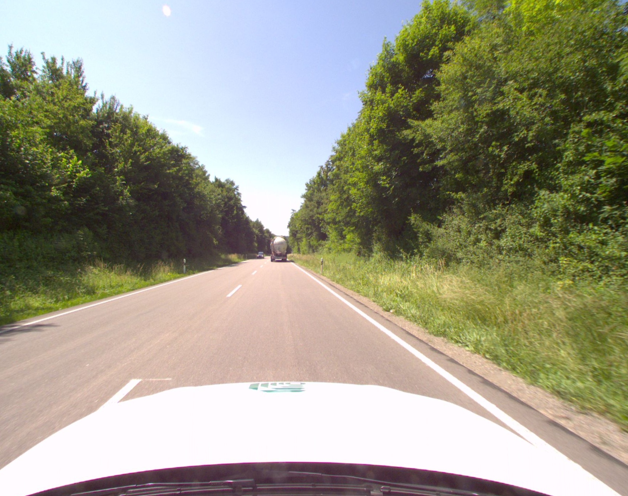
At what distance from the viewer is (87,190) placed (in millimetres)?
20328

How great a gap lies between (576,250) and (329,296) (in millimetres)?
6519

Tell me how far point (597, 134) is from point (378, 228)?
630 inches

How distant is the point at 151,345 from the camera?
18.3ft

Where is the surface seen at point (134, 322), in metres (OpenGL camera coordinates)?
(-4.05, -1.64, -7.38)

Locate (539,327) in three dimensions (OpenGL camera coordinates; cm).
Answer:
(346, -123, -595)

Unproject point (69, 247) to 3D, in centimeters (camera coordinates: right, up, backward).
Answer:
(-1233, 0, -1616)

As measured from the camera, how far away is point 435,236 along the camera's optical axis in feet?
55.8

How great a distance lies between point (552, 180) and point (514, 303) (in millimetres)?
5909

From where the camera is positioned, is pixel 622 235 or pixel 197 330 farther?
pixel 622 235

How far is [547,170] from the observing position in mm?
11329

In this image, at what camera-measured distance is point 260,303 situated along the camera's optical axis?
399 inches

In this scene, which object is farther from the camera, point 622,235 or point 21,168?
point 21,168

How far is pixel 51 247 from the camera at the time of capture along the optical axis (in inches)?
594

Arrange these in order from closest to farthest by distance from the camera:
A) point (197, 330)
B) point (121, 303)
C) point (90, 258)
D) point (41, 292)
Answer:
point (197, 330), point (121, 303), point (41, 292), point (90, 258)

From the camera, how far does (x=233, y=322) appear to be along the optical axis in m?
7.44

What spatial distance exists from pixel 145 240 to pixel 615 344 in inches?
1092

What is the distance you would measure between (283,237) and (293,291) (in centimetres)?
4010

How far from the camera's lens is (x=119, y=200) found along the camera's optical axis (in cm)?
2385

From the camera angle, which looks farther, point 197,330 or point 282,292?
point 282,292

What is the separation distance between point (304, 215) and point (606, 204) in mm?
50333

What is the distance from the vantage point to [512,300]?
7617mm

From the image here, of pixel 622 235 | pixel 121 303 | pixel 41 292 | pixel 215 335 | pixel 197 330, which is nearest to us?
pixel 215 335
